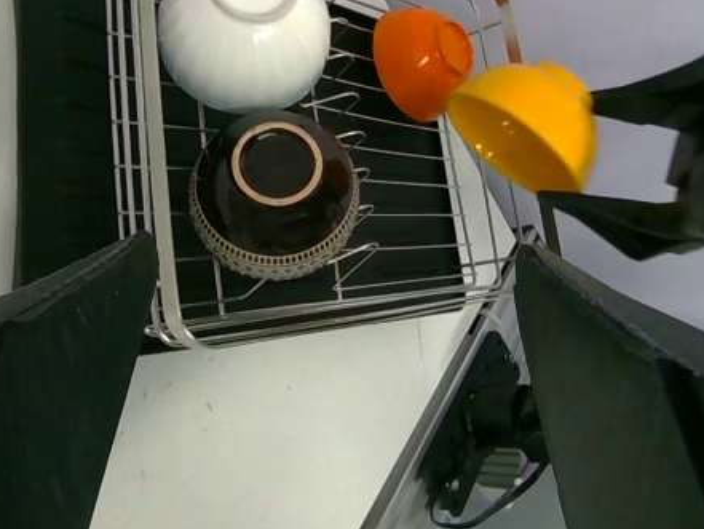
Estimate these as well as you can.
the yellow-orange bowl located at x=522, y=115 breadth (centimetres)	9.2
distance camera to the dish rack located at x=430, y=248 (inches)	23.6
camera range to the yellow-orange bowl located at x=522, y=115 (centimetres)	38.0
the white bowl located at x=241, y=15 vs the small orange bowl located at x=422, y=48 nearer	white bowl
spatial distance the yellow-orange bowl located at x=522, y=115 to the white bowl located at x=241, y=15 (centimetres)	18.0
